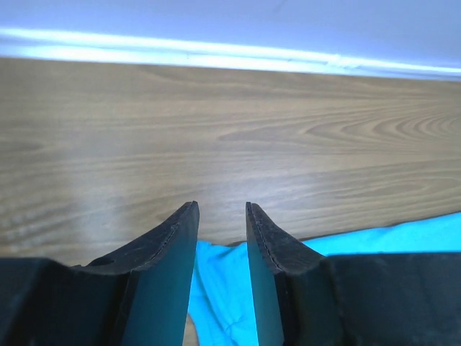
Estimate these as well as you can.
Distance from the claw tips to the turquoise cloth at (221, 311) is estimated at 0.14 m.
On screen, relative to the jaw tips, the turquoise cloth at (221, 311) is lower.
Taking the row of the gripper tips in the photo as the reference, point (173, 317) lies below it.
